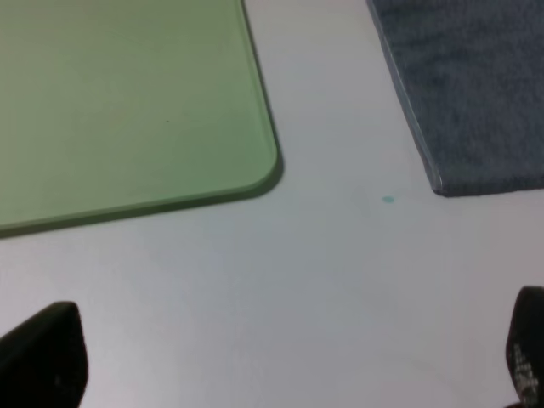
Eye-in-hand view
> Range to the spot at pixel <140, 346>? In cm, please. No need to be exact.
33
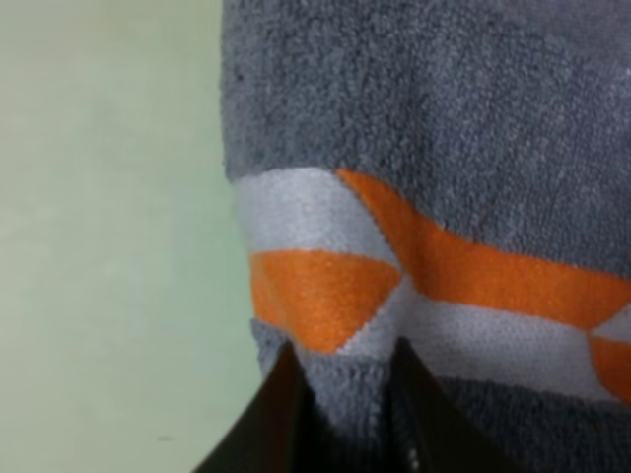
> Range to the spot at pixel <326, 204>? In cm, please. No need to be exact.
12
